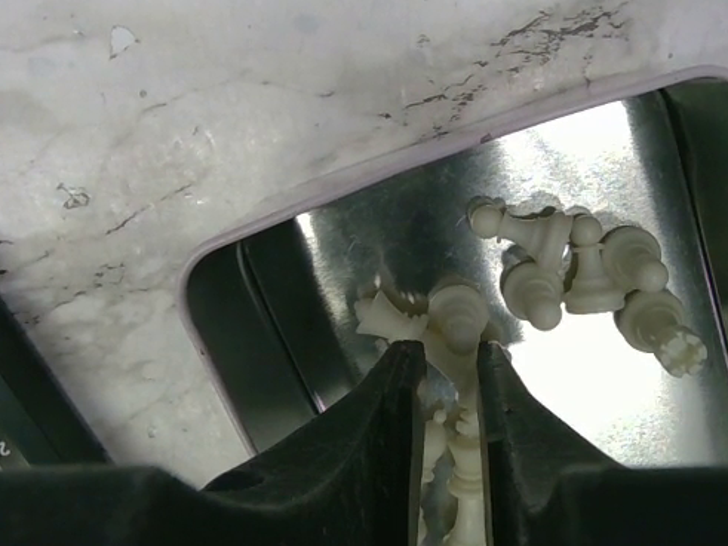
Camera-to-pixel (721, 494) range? About 0.030 m.
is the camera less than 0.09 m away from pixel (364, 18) no
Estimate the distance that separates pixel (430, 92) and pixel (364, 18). It comes to 0.023 m.
